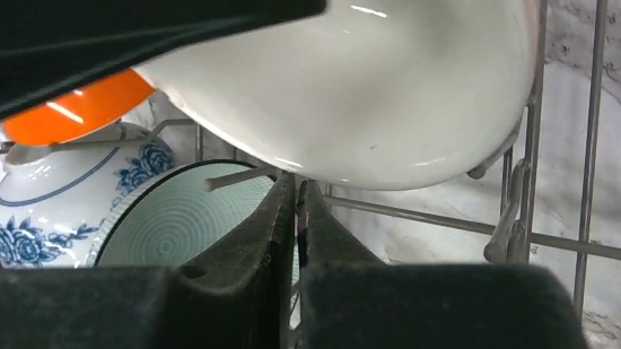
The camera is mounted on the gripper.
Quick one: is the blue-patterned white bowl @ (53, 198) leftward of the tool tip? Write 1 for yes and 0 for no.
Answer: 1
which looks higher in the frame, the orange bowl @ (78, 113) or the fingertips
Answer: In the frame, the orange bowl @ (78, 113) appears higher than the fingertips.
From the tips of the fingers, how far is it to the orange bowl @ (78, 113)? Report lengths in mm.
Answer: It measures 139 millimetres.
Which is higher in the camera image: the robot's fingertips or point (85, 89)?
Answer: Point (85, 89) is higher in the camera image.
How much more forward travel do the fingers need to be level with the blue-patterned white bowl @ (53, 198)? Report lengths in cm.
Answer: Approx. 3.8 centimetres.
